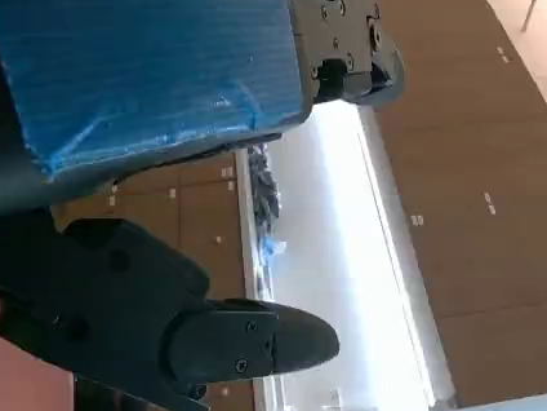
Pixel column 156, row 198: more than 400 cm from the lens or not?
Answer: nope
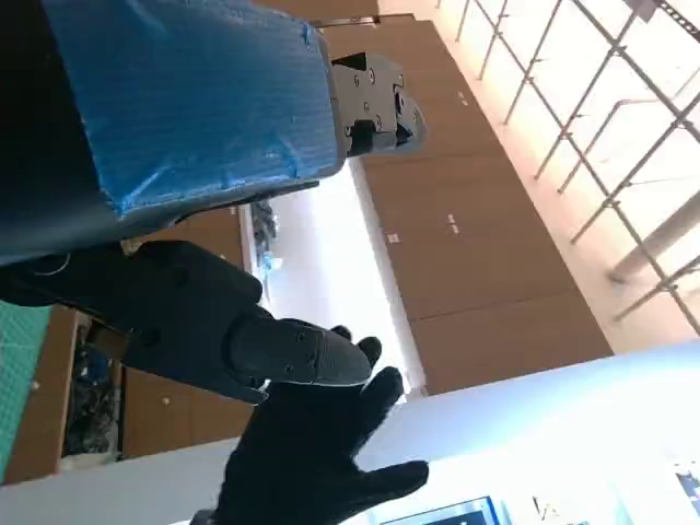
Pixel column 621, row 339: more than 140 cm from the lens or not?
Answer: yep
